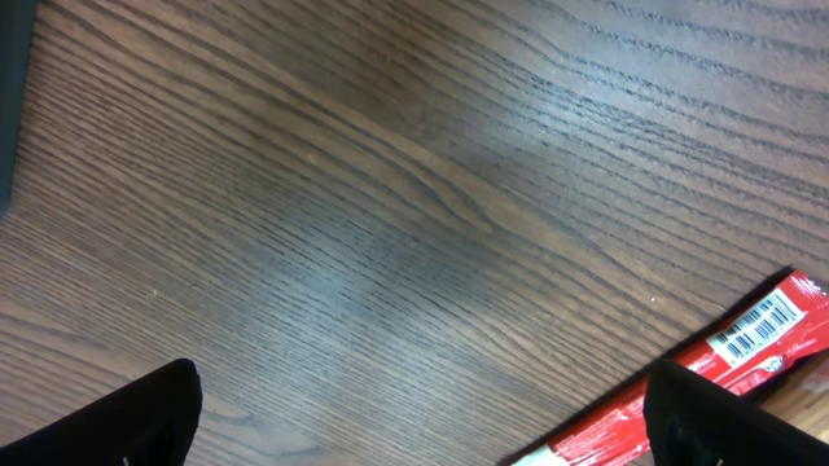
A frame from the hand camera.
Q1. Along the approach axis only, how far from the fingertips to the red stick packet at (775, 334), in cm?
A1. About 5.9 cm, forward only.

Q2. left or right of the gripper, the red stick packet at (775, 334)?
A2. Right, I think.

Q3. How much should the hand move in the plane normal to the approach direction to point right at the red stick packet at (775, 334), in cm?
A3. The gripper should go 14.2 cm to the right and 3.5 cm down.

